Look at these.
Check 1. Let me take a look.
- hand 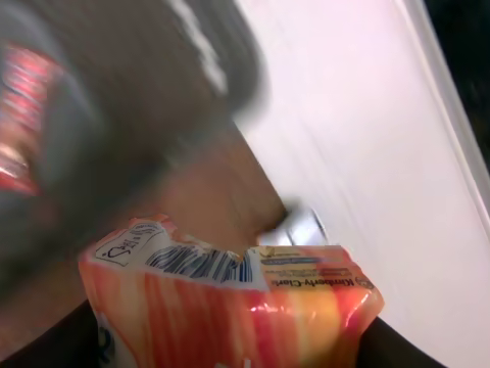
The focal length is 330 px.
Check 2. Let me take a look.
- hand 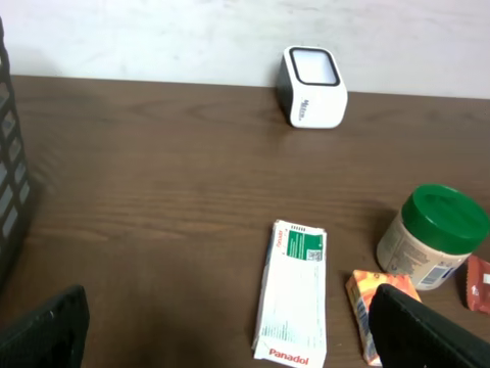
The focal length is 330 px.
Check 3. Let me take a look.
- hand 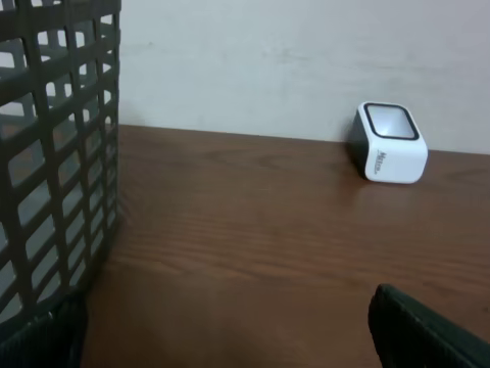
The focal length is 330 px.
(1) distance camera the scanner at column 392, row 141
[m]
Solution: 0.484
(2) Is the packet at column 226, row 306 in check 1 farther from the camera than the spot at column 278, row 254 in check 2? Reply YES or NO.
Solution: NO
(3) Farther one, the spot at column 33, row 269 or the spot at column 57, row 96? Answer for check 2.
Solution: spot at column 57, row 96
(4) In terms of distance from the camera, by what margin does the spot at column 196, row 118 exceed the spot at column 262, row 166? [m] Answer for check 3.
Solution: 0.091
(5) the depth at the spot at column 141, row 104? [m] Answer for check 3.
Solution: 0.593
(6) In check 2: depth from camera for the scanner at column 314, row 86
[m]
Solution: 0.501
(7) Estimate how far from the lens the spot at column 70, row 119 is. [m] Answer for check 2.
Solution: 0.460
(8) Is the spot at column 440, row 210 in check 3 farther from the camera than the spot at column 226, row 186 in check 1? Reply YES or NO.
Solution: NO
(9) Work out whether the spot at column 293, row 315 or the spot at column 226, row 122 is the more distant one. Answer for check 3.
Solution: spot at column 226, row 122
